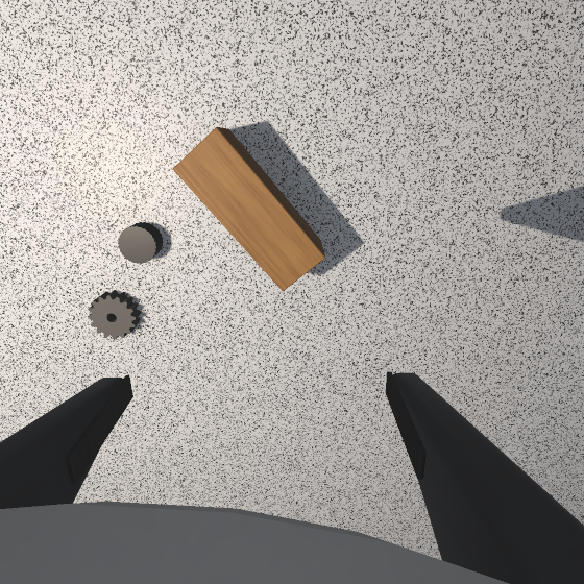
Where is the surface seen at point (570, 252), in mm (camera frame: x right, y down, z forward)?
(248, -35, 363)

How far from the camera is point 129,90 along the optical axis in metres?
0.319

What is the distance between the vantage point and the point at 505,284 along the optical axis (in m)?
0.373

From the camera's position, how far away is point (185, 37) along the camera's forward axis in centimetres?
30.6

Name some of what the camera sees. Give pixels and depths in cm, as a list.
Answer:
- block (250,207): 29.2 cm
- gear (114,314): 38.5 cm
- cap (140,242): 34.2 cm

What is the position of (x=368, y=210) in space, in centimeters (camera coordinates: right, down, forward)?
(6.6, -7.0, 35.1)

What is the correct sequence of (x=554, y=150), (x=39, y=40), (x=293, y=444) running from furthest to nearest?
(x=293, y=444), (x=554, y=150), (x=39, y=40)

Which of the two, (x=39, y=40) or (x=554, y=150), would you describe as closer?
(x=39, y=40)

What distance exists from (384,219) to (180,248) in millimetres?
181

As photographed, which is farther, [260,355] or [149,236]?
[260,355]

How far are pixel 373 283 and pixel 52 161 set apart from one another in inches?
11.55

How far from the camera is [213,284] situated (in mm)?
375

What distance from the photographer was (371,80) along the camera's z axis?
0.316 metres

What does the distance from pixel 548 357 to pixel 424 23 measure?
1.046ft

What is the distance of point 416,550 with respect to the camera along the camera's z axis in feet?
1.613

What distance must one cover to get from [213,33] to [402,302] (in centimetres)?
27.0

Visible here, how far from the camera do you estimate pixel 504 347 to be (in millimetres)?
396

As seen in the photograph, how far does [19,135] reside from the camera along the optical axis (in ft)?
1.086
